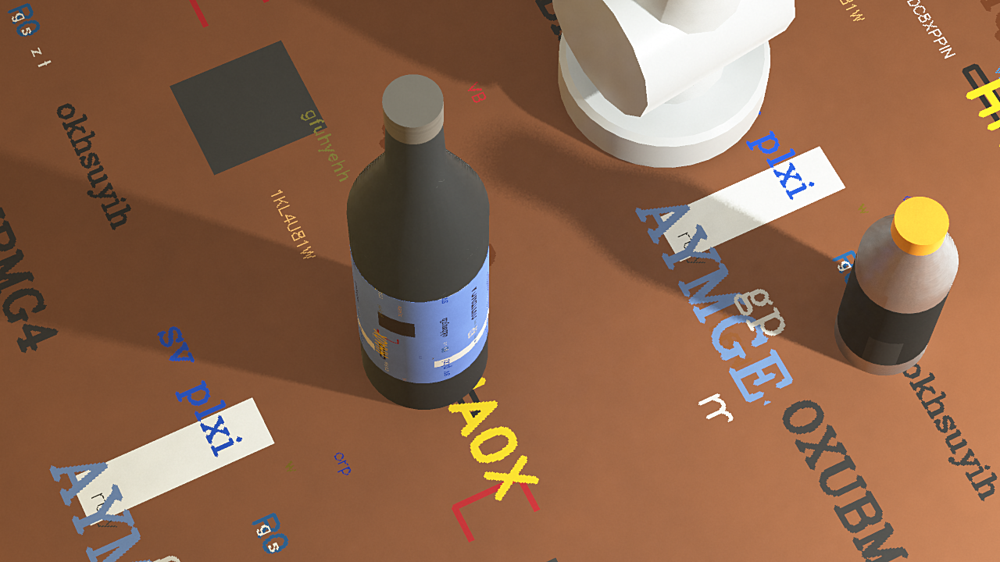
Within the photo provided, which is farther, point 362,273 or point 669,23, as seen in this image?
point 669,23

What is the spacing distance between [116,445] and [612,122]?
0.357m

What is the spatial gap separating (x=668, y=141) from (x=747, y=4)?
10.7cm

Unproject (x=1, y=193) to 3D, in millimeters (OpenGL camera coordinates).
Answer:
(-308, 54, -1498)

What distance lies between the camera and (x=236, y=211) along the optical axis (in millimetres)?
1494

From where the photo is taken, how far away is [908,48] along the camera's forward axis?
1549 mm

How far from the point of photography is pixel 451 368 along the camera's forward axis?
1.392 m

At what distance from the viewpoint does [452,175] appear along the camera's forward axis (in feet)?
4.089

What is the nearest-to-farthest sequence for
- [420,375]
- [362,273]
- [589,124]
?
[362,273]
[420,375]
[589,124]

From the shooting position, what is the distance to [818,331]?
1.462 metres

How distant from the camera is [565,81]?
150.0cm

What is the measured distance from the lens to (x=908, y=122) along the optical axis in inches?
60.07

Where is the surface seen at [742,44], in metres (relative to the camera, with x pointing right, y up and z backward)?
(0.144, 0.141, -1.437)

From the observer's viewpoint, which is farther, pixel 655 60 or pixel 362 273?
pixel 655 60

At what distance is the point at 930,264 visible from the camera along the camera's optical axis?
1.343 metres

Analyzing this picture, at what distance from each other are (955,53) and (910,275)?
0.255 m

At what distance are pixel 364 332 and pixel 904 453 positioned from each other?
12.87 inches
